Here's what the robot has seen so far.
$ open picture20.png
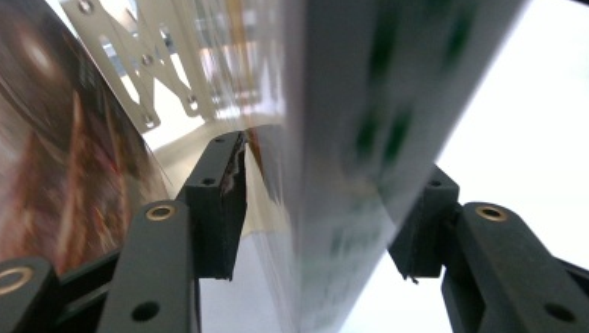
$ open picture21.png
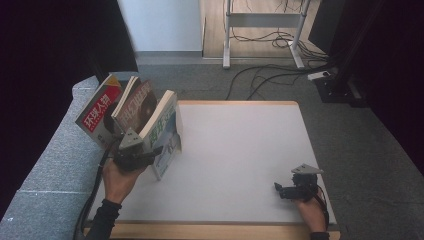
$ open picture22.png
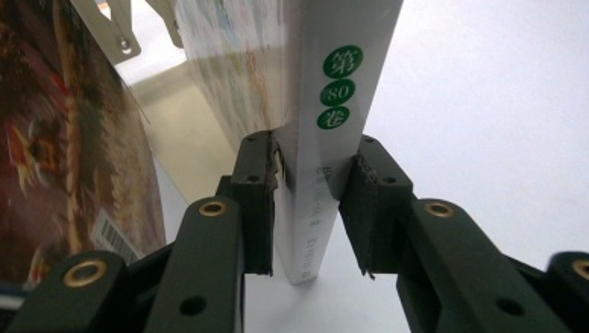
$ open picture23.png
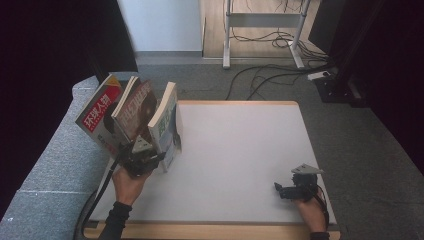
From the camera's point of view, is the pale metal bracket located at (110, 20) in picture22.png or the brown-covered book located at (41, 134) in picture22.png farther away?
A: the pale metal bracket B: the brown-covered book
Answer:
A: the pale metal bracket
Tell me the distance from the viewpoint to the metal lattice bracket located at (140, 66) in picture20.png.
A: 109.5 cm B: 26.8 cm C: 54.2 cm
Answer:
B: 26.8 cm
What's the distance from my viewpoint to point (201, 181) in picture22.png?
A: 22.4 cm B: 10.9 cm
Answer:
A: 22.4 cm
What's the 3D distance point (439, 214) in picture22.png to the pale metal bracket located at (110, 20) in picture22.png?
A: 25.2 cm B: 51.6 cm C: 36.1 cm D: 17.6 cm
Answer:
A: 25.2 cm
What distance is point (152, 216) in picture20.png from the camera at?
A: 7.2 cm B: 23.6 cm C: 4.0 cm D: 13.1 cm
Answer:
A: 7.2 cm
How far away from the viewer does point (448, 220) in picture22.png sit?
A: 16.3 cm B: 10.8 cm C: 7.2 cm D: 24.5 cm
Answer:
C: 7.2 cm
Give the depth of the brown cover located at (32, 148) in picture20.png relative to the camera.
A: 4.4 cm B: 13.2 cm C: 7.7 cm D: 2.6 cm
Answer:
B: 13.2 cm
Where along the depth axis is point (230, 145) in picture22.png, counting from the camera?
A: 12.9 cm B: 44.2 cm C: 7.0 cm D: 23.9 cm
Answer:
D: 23.9 cm
